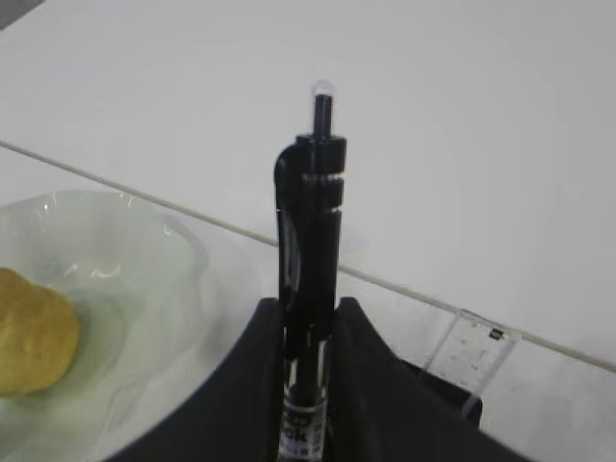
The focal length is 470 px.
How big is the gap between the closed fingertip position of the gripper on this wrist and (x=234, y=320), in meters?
0.260

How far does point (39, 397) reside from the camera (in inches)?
13.02

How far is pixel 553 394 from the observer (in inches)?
12.47

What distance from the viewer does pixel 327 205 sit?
0.351 ft

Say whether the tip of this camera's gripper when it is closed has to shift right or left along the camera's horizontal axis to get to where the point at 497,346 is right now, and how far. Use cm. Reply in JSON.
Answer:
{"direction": "right", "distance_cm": 8.2}

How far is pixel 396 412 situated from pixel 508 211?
0.381 m

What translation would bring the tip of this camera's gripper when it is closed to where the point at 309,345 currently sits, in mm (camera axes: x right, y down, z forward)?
(1, 7, -6)

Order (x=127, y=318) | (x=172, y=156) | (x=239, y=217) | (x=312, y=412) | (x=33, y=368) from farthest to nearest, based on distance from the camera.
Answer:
(x=172, y=156) > (x=239, y=217) > (x=127, y=318) > (x=33, y=368) > (x=312, y=412)

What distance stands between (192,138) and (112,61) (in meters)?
0.201

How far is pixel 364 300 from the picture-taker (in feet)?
1.215

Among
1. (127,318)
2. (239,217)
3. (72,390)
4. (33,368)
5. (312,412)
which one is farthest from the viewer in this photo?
(239,217)

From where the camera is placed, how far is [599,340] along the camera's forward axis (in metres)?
0.338

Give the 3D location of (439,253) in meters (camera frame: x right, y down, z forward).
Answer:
(0.107, 0.034, 0.393)

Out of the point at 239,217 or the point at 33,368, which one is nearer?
the point at 33,368

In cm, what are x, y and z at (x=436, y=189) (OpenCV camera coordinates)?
(11.7, -2.2, 43.7)

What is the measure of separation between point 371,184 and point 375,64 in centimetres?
19.2

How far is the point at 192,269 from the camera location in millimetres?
400

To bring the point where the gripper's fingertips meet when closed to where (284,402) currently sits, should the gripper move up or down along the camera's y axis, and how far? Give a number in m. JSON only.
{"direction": "down", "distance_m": 0.022}

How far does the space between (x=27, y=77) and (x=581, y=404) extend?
67.8 cm

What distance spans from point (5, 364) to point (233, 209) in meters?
0.210

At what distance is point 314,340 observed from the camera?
115 millimetres

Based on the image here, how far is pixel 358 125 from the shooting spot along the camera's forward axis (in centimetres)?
50.0

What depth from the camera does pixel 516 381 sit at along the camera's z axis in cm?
32.4

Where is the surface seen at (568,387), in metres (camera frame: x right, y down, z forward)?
(0.173, 0.117, 0.319)

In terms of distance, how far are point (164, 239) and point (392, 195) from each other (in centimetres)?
20.4

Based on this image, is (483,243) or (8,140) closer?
(483,243)

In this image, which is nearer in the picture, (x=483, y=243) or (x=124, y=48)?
(x=483, y=243)
